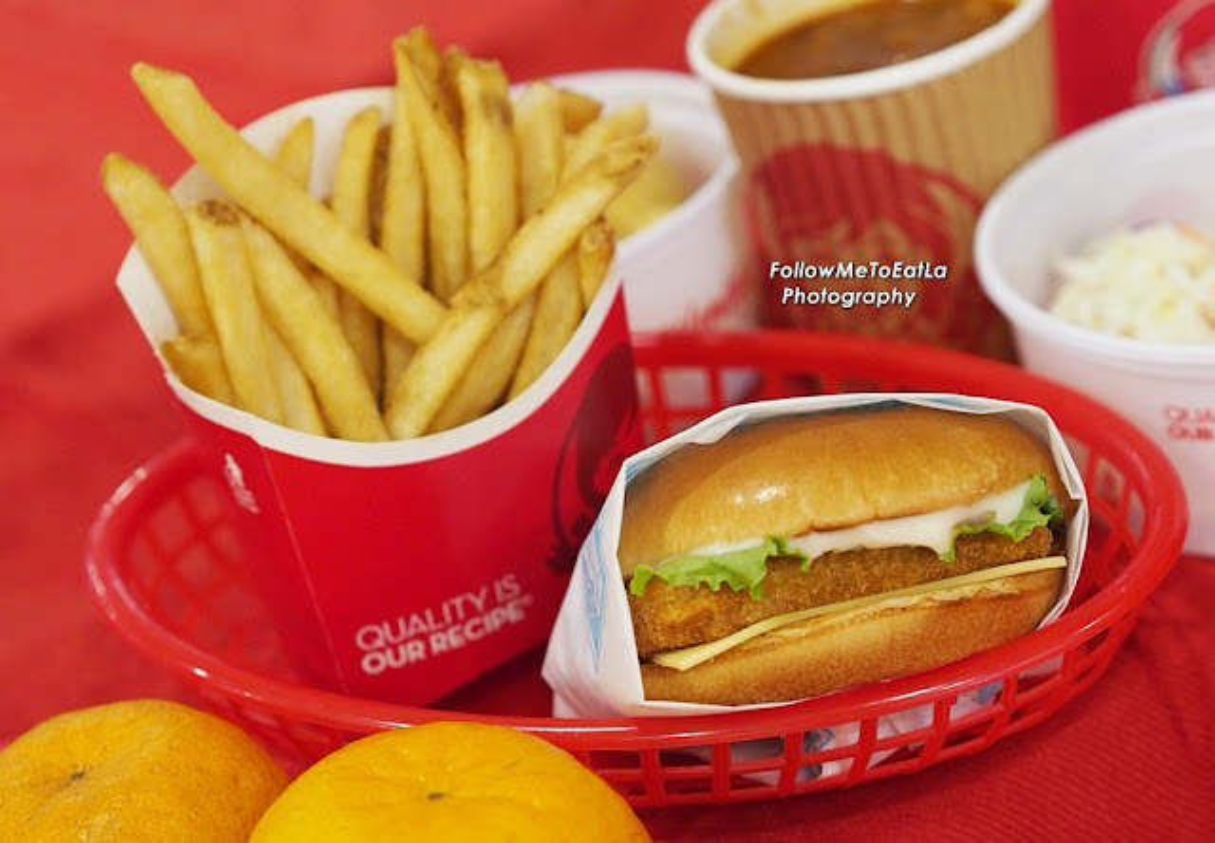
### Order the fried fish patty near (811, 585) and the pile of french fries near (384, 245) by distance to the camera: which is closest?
the fried fish patty

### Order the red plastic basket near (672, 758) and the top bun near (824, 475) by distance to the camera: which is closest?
the top bun

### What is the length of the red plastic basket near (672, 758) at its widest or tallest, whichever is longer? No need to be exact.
262 mm

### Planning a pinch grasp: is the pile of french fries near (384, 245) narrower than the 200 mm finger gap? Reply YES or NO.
YES

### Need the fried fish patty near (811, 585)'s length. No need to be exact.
92 mm

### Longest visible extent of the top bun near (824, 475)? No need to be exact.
91 mm

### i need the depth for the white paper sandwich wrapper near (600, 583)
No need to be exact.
458 mm

